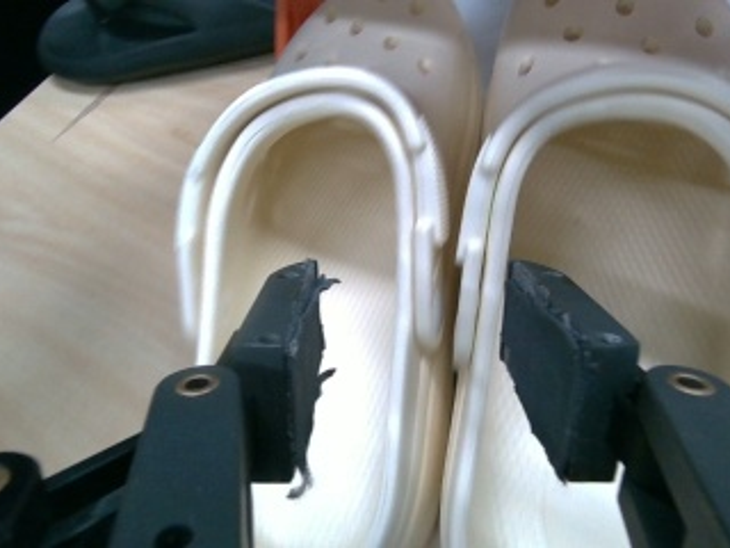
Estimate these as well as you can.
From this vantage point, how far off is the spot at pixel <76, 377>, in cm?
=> 25.0 cm.
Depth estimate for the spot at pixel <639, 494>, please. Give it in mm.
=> 64 mm.
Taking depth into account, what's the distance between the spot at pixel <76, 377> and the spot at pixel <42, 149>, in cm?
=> 19.5 cm.
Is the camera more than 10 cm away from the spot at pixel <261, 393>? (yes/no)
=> No.
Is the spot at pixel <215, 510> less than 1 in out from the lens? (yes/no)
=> No.
